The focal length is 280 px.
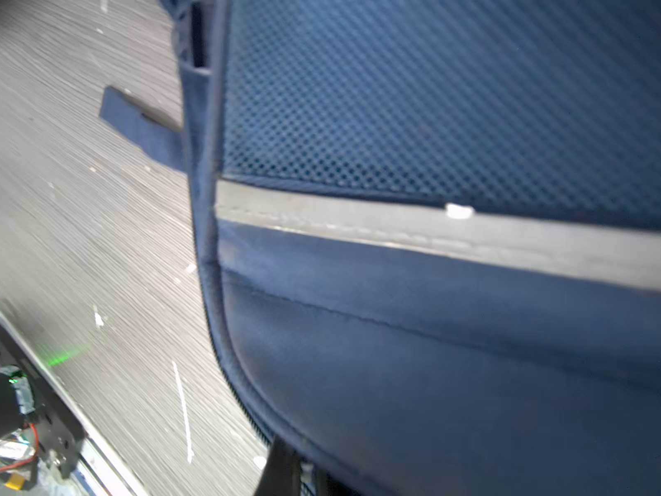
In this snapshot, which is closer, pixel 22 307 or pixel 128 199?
pixel 128 199

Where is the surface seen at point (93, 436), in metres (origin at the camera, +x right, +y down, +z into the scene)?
(-0.239, 0.178, 0.260)

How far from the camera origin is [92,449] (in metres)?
0.263

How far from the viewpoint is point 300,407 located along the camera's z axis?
8.1cm

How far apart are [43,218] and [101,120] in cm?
13.2

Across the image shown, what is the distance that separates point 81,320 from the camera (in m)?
0.253

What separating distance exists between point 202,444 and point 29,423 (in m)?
0.238

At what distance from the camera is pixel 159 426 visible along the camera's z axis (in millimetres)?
227

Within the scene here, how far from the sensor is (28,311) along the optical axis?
287 mm

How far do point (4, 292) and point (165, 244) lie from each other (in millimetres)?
286

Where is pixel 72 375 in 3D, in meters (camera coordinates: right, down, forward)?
(-0.270, 0.124, 0.268)

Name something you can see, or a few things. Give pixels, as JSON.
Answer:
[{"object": "mesh pocket", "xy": [444, 108]}, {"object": "bag", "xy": [444, 365]}, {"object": "grey reflective strip", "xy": [444, 232]}]

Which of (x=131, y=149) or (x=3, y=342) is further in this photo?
(x=3, y=342)

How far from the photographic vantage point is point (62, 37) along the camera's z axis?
0.223 m

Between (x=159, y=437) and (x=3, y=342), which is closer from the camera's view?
(x=159, y=437)

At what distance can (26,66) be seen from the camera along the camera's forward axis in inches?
9.62

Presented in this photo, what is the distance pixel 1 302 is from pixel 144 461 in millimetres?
272

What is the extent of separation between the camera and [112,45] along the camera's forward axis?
0.673ft
